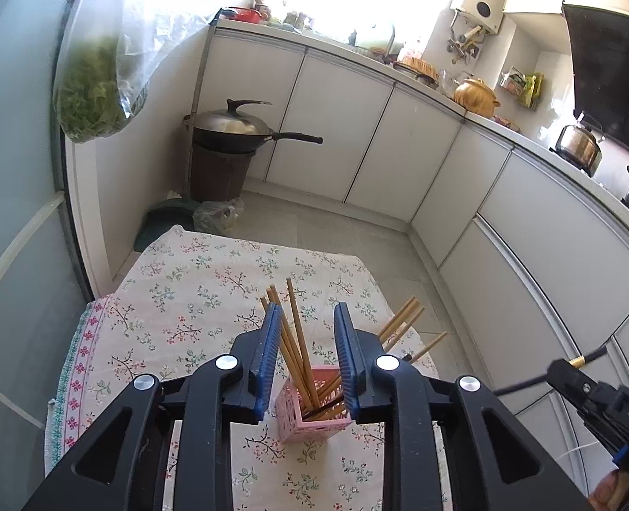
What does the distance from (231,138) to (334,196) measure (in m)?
0.648

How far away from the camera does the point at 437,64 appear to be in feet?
4.308

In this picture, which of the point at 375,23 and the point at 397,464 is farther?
the point at 375,23

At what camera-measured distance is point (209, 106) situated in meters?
0.972

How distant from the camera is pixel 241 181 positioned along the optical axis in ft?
3.331

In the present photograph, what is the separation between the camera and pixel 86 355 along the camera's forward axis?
0.881ft

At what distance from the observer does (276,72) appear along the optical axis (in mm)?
919

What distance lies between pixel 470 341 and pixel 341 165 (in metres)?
0.948

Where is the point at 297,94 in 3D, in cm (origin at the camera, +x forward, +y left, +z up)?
(99.0, 6.7, 66.5)

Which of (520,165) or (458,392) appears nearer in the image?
(458,392)

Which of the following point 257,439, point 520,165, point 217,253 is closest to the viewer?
point 257,439

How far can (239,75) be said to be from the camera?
0.906 metres

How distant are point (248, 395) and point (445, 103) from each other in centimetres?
135.5

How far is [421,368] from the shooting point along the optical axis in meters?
0.467

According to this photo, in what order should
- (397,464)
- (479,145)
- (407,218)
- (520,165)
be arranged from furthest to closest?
(407,218) > (479,145) > (520,165) > (397,464)

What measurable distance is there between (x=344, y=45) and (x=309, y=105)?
26.23 inches

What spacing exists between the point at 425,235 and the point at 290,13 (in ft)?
4.958

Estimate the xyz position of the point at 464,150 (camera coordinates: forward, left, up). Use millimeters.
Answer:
(1060, -703, 482)

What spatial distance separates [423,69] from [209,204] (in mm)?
1198

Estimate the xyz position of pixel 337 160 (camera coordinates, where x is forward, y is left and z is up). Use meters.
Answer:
(1.203, -0.105, 0.436)

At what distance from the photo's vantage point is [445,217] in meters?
1.162

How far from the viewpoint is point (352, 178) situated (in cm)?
126.7

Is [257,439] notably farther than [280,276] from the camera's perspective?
No
